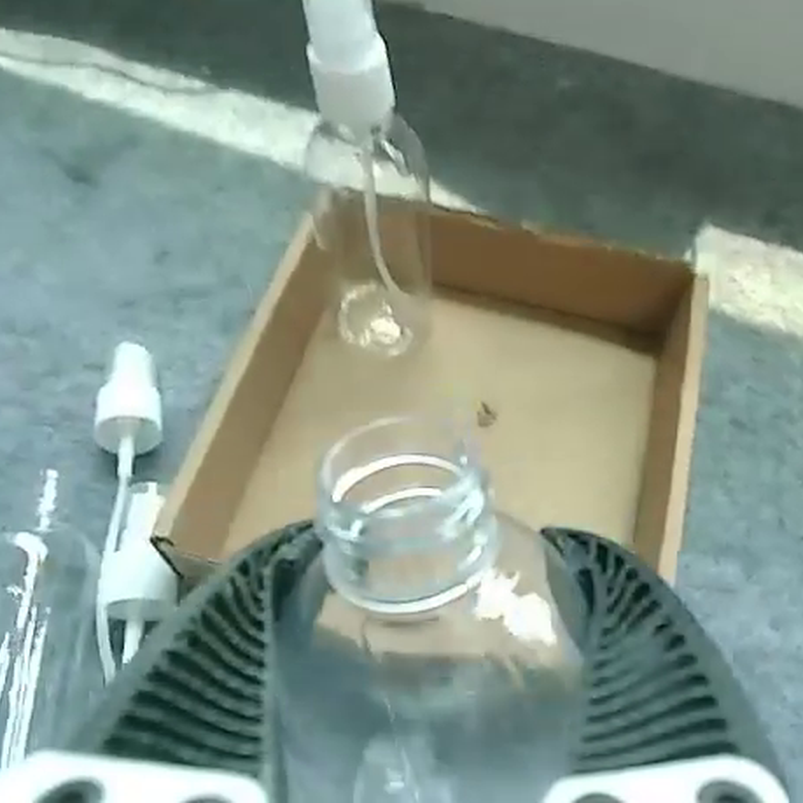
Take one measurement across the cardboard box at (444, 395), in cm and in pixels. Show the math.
Physical size ≈ 15.9 cm
Edge pixels: (217, 395), (697, 395)
Size in pixels = 697 - 217 = 480 px
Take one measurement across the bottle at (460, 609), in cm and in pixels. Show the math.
Physical size ≈ 3.9 cm
Edge pixels: (280, 609), (583, 609)
Size in pixels = 583 - 280 = 303 px
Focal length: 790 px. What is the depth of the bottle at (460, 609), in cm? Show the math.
Depth = focal length · physical size / size in pixels = 790 · 3.9 / 303 = 10.2 cm
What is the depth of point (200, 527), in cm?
25.1
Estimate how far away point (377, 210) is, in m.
0.253
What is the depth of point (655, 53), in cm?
41.4
